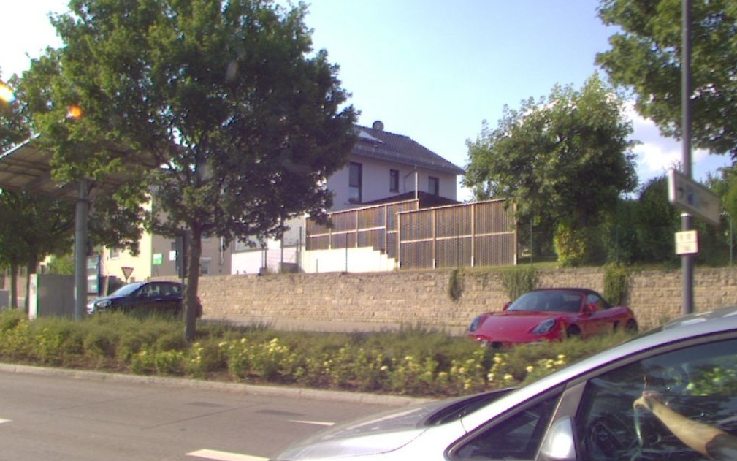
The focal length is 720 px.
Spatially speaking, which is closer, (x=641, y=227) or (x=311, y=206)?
(x=311, y=206)

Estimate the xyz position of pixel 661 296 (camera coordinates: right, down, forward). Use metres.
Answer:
(8.46, 1.83, 20.63)

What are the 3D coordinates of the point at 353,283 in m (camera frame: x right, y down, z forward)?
(-0.67, 2.22, 30.89)

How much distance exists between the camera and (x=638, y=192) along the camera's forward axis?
2590 centimetres

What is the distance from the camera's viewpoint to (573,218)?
25.4m

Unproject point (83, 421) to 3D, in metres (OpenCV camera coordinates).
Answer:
(-3.33, 2.14, 8.24)

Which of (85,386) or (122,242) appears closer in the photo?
(85,386)

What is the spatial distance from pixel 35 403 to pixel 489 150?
18.7 metres

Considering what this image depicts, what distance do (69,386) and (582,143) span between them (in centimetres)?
1791

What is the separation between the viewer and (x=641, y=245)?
22.7m

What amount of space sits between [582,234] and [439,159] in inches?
984

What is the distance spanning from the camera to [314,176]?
14.4m

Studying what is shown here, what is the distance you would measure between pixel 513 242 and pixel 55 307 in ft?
53.7

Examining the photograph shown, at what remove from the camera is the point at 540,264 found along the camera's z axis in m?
27.0

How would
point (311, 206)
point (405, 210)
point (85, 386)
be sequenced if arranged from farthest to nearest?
point (405, 210)
point (311, 206)
point (85, 386)

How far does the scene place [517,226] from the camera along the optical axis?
27.4m

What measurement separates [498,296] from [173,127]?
14670 mm

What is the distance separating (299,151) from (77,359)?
5.69m

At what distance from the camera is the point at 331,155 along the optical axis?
13.9m

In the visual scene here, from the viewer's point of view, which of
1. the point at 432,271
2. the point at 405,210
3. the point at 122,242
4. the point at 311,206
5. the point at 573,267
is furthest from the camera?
the point at 405,210

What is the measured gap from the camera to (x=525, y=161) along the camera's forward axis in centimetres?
2309

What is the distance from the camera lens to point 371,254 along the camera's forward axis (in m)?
33.9

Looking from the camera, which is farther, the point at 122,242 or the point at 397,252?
the point at 397,252
